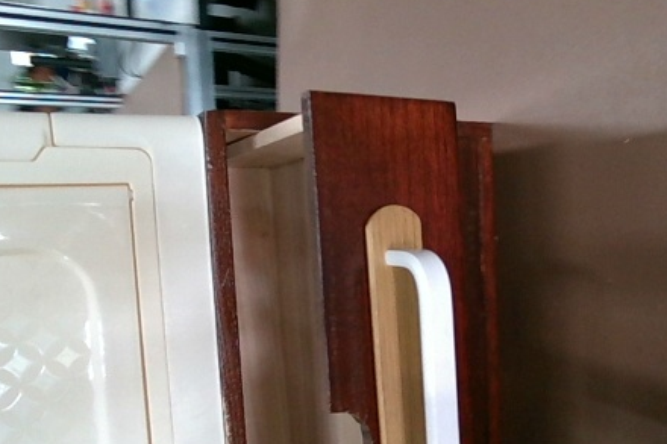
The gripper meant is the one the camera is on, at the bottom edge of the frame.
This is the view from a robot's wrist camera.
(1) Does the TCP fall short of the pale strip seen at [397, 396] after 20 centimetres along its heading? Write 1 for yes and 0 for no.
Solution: 0
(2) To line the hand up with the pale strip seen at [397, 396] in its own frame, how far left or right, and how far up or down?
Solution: right by 0.6 centimetres and down by 2.9 centimetres
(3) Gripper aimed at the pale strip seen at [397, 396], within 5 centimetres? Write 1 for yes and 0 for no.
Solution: 1
